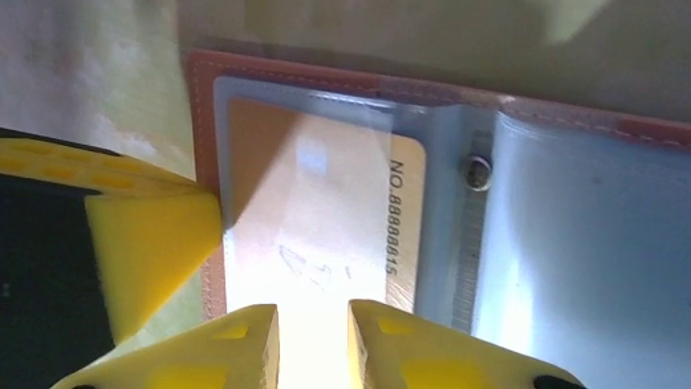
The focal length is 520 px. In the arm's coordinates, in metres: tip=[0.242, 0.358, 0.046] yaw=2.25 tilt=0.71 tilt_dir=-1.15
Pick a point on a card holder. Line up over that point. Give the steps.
Card holder: at (574, 255)
Going straight down, the gripper lands at: (375, 277)
Gap right in the picture ≈ 0.036 m
Gap up in the picture ≈ 0.014 m
Picture right, in the arm's axes = (cos(yaw), sin(yaw)) = (cos(2.25), sin(2.25)) = (-0.628, 0.778)
Picture up, in the arm's axes = (-sin(yaw), cos(yaw)) = (-0.778, -0.628)
Move = gap right * picture right + gap up * picture up = 0.036 * (-0.628, 0.778) + 0.014 * (-0.778, -0.628) = (-0.034, 0.019) m
Goal = tip + move = (0.242, 0.358) + (-0.034, 0.019) = (0.208, 0.377) m
Length of the move = sqrt((-0.034)^2 + 0.019^2) = 0.039 m
Already lined up (within 0.02 m)? 0.039 >= 0.02, so no
